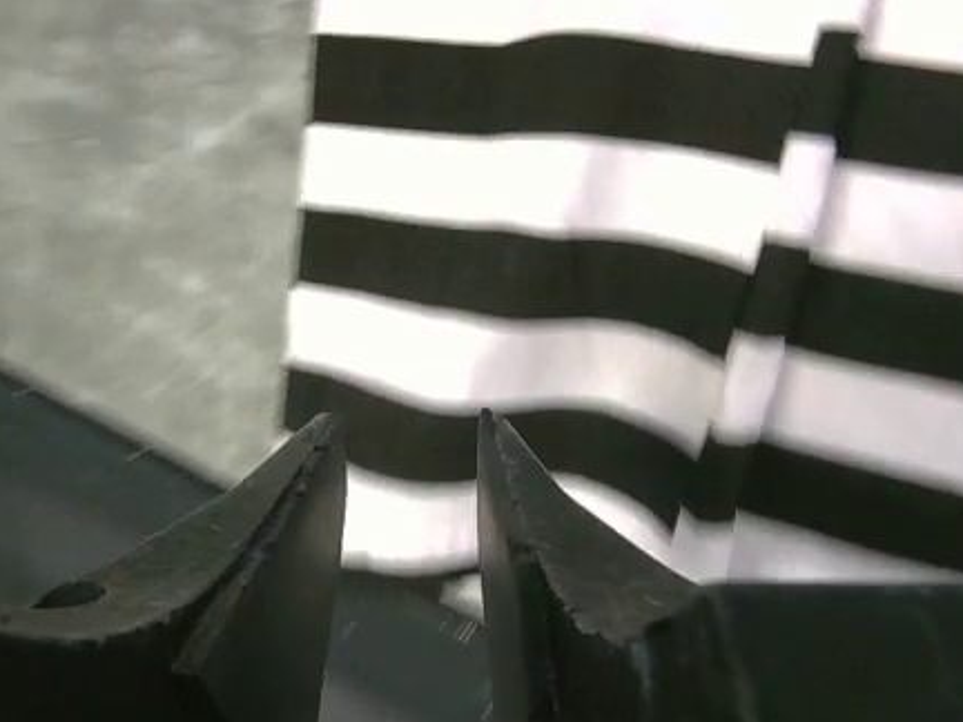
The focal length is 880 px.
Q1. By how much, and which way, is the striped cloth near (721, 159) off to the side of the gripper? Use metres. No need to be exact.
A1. 0.06 metres right, approximately.

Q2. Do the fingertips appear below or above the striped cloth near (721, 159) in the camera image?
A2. The fingertips appear below the striped cloth near (721, 159) in the camera image.

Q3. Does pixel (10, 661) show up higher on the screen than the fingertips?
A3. No.

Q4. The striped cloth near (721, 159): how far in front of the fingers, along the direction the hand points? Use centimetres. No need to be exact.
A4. Roughly 6 centimetres.

